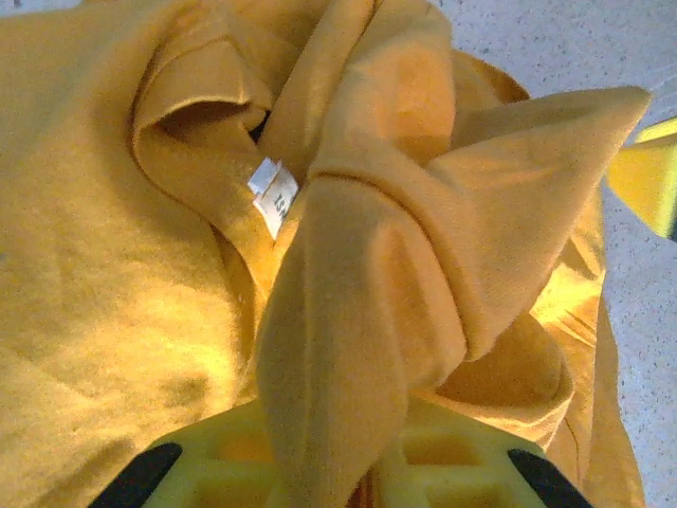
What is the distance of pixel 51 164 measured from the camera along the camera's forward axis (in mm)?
103

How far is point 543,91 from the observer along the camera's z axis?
0.323 metres

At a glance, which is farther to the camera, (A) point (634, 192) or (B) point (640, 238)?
(B) point (640, 238)

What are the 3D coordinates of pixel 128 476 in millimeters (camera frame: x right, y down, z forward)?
(-29, 31, 56)

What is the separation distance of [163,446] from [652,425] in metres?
0.386

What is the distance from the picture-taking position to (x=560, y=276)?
19.5 cm

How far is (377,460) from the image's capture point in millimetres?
61

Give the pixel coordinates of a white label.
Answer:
(273, 195)

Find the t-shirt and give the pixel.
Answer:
(360, 318)

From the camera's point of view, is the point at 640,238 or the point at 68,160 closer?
the point at 68,160

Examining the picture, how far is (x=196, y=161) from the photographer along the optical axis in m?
0.117

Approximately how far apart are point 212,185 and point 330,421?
8.1 centimetres

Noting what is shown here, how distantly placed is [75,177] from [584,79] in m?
0.399

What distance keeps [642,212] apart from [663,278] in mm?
273

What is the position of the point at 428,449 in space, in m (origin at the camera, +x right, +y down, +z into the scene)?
(0.015, 0.033, 0.069)

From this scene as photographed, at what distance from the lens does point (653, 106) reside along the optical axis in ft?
1.338

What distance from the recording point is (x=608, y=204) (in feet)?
1.118

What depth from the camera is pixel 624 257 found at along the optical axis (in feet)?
1.111

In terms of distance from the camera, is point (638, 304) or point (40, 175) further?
point (638, 304)
